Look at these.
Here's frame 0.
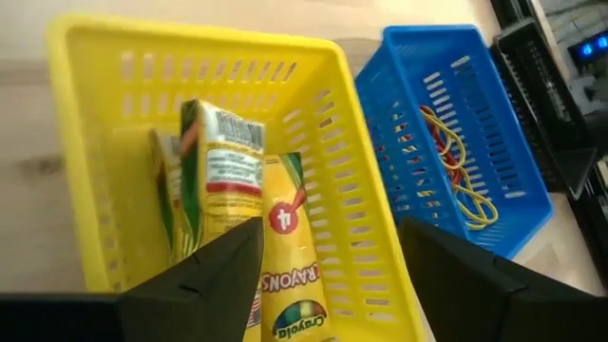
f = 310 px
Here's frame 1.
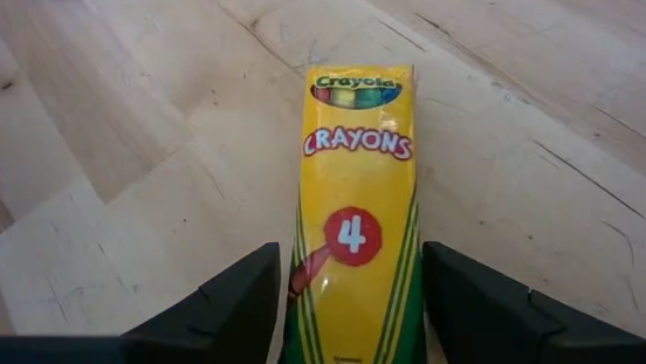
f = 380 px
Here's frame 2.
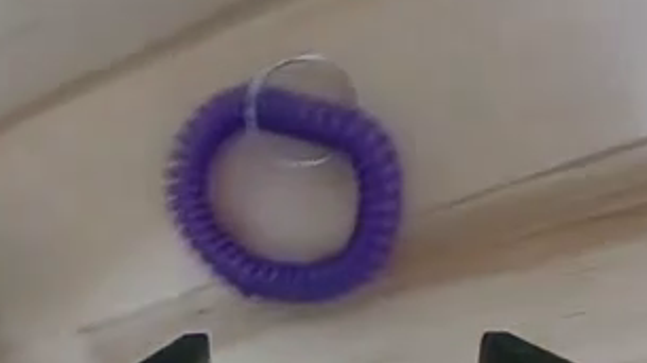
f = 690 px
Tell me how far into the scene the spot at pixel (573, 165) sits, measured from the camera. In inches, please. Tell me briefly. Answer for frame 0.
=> Roughly 11.9 inches.
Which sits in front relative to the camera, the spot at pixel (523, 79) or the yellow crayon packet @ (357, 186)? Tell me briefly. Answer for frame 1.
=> Should be the yellow crayon packet @ (357, 186).
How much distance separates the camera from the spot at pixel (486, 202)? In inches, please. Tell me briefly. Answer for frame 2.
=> About 5.9 inches.
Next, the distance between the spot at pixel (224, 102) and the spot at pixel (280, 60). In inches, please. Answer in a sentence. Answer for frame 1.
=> They're about 1.1 inches apart.
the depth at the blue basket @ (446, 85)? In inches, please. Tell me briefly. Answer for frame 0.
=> Roughly 9.9 inches from the viewpoint.
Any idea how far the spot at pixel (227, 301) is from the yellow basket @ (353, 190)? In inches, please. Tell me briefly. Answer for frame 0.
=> Looks like 3.6 inches.
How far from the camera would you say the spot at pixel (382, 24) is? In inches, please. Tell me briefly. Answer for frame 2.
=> Looks like 5.9 inches.
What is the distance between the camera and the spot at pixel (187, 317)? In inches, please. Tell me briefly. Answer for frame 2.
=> 6.7 inches.
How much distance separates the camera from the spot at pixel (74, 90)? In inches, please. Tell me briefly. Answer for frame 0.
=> 3.6 inches or so.
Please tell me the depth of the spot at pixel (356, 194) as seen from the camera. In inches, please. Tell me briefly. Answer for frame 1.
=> Depth: 3.9 inches.
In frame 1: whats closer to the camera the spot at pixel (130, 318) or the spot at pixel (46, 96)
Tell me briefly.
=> Going with the spot at pixel (130, 318).
